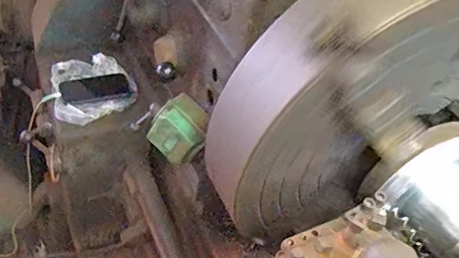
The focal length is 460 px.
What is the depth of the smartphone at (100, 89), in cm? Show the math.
Edge pixels: (60, 94), (130, 84)
Real size across the view ≈ 17.1 cm
Size in the image = sqrt((130 - 60)^2 + (94 - 84)^2) = 71 px
Distance = focal length * real size / size in the image = 460 * 17.1 / 71 = 110.8 cm
